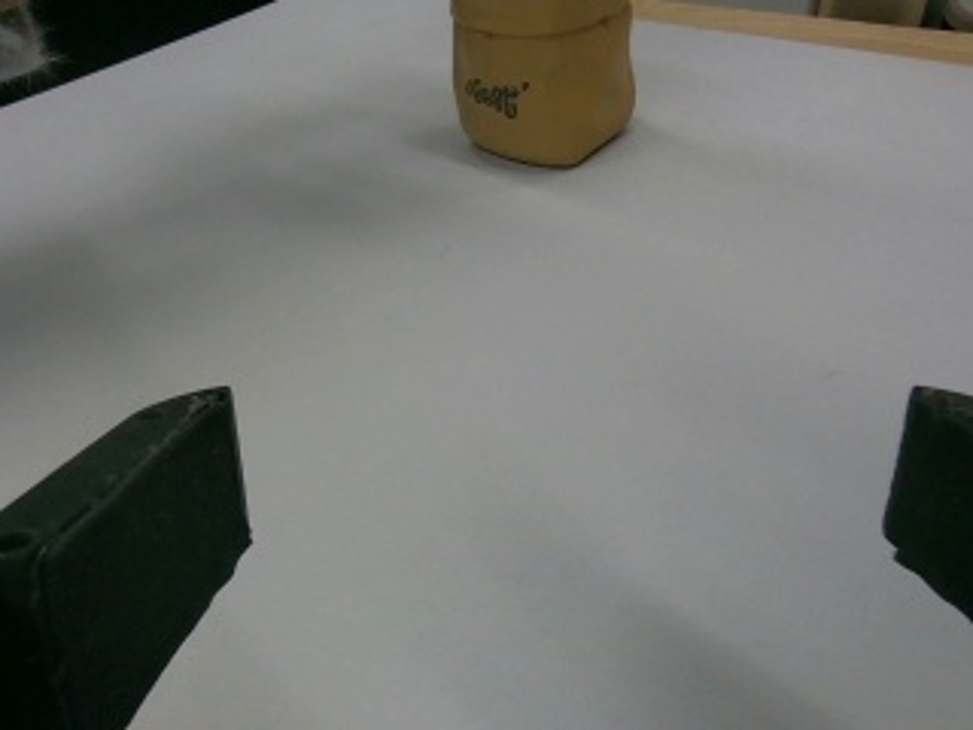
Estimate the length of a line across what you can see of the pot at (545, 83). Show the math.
Actual size ≈ 8.1 cm
Edges: (454, 83), (633, 83)
Size in pixels = 633 − 454 = 179 px
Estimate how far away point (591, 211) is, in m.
0.270
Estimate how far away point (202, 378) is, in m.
0.231
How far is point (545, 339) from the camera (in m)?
0.218
